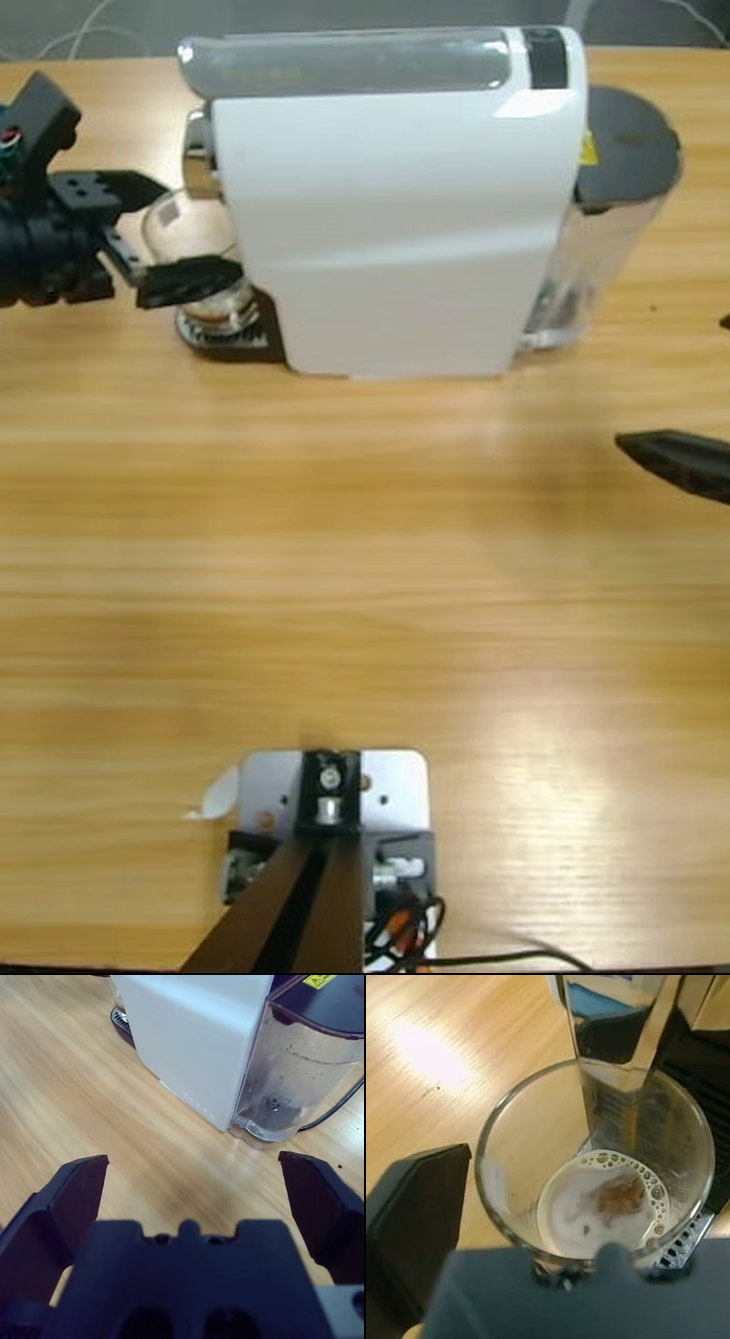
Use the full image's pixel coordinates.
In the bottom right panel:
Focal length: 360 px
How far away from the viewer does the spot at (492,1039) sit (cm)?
About 28.8cm.
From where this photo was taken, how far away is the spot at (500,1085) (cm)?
About 26.6cm.
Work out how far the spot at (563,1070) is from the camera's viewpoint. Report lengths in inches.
About 4.8in.
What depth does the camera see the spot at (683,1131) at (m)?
About 0.114m.
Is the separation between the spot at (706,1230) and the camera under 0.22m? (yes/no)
Yes.
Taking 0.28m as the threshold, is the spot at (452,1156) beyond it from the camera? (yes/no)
No.
